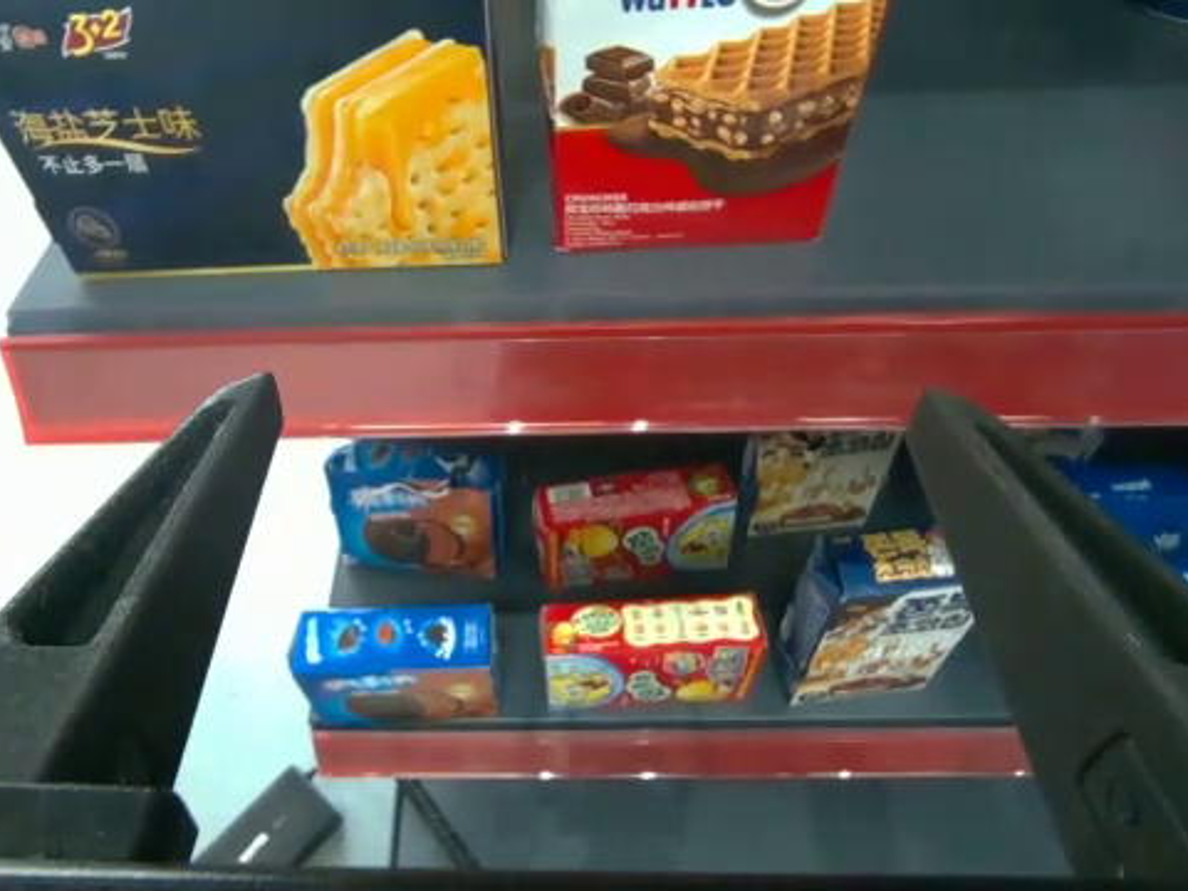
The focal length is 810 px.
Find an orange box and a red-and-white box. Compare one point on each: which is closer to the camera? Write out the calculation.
Orange box: at (637, 652), depth ≈ 53.1 cm
Red-and-white box: at (704, 87), depth ≈ 22.8 cm
Comparison: 22.8 < 53.1
Closer: red-and-white box
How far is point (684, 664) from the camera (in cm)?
54.1
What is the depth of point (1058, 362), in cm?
23.9
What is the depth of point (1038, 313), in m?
0.24
